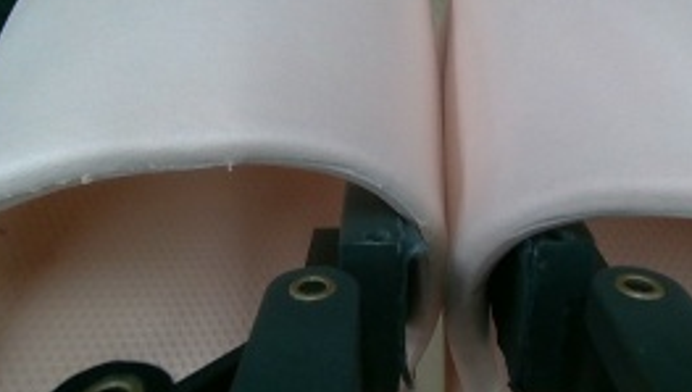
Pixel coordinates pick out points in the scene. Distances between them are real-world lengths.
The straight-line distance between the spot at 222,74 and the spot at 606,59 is 56 millimeters.
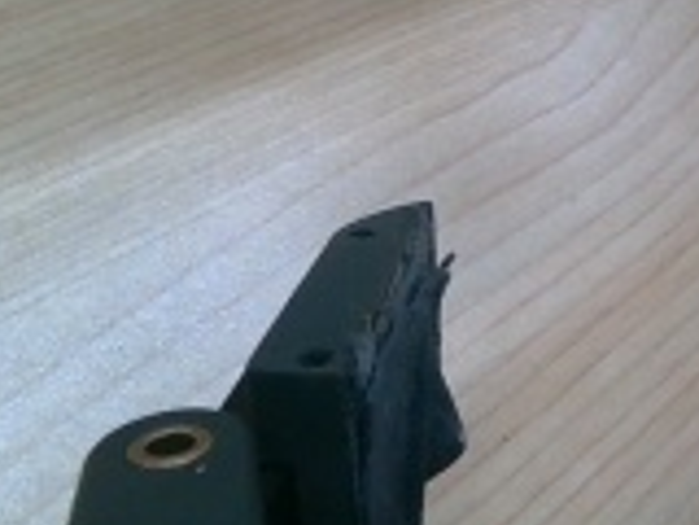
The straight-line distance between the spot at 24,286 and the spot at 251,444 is 87 millimeters.
